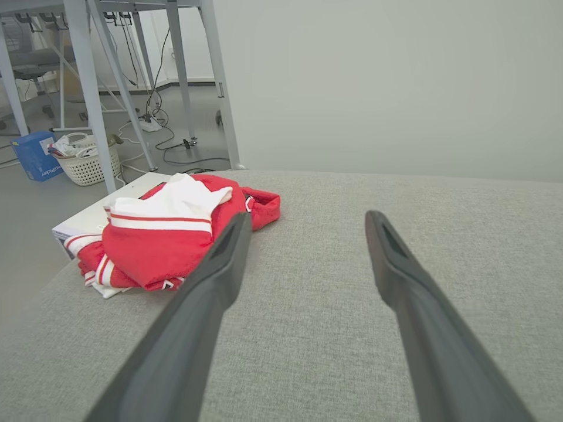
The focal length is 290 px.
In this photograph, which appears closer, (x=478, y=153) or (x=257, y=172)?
(x=257, y=172)

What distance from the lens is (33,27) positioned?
1.937 metres

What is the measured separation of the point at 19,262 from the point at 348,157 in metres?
1.035

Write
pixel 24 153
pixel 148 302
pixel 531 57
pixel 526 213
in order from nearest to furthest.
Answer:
1. pixel 148 302
2. pixel 526 213
3. pixel 531 57
4. pixel 24 153

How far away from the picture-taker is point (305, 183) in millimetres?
427

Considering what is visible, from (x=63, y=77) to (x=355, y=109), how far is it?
2.308 metres

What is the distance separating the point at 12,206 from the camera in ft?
3.893

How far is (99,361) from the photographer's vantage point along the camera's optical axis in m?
0.227

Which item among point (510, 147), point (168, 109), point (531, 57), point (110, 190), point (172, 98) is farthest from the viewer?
point (172, 98)

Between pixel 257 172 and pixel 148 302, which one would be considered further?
pixel 257 172

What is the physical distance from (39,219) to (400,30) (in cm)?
131.7

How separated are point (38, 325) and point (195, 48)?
2845 mm

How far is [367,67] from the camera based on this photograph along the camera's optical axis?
1.814 ft

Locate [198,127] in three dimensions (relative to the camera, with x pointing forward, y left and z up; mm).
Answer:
(1871, 538, 547)

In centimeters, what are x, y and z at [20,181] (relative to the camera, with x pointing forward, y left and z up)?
(138.4, 125.0, 14.2)

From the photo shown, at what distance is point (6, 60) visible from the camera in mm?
1193

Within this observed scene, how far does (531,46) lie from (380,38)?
10.29 inches

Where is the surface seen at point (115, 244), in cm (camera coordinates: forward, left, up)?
(28.3, 16.0, -3.2)

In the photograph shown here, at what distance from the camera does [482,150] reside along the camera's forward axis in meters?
0.576

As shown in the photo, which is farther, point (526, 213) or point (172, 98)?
point (172, 98)

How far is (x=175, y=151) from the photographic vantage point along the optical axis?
1.555 metres

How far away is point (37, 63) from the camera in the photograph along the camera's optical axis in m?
1.834

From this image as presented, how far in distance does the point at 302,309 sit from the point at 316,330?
0.071ft
